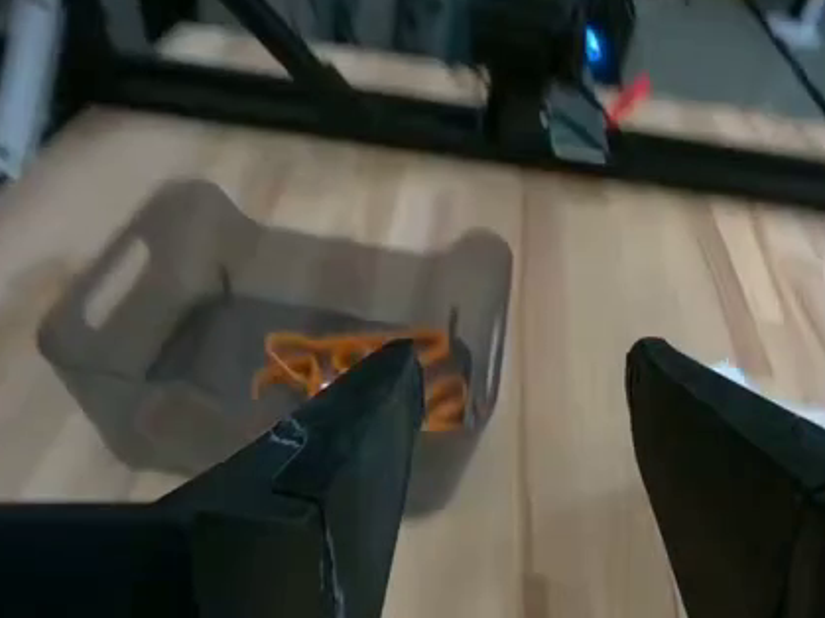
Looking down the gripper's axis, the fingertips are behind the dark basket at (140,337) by 0.206 metres.
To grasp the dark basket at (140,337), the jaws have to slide left.
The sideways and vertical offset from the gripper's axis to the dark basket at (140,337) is 0.188 metres left and 0.100 metres down.
